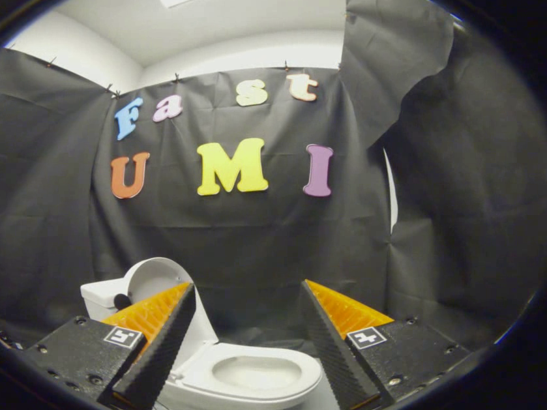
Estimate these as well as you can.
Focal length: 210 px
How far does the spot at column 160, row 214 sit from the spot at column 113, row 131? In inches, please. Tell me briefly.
~38.0 in
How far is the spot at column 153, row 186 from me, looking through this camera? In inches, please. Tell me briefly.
46.4 in or so.
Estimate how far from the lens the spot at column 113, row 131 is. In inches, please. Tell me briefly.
Close to 48.5 in.
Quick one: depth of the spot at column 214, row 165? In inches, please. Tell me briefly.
Around 46.4 in.
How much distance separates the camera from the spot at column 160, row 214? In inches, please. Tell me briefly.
About 45.8 in.
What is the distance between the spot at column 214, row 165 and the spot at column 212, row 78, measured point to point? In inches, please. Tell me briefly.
About 33.1 in apart.
